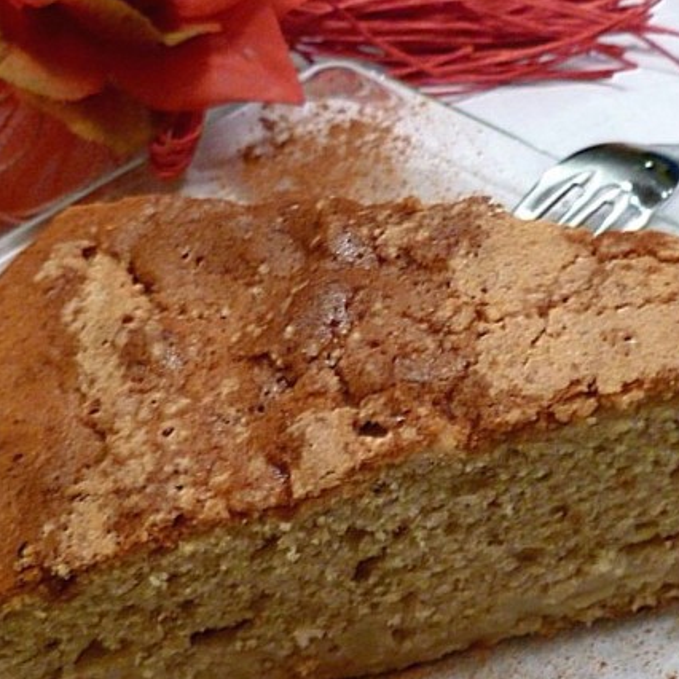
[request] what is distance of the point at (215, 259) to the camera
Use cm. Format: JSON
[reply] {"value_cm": 28.2}
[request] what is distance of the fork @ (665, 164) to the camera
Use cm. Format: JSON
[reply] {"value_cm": 33.5}
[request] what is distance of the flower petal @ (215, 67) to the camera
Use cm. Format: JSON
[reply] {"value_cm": 32.8}
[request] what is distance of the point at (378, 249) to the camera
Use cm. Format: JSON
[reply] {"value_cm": 28.0}
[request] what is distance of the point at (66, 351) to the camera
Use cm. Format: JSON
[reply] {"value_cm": 27.3}
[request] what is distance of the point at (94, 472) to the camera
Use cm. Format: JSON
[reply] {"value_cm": 26.0}
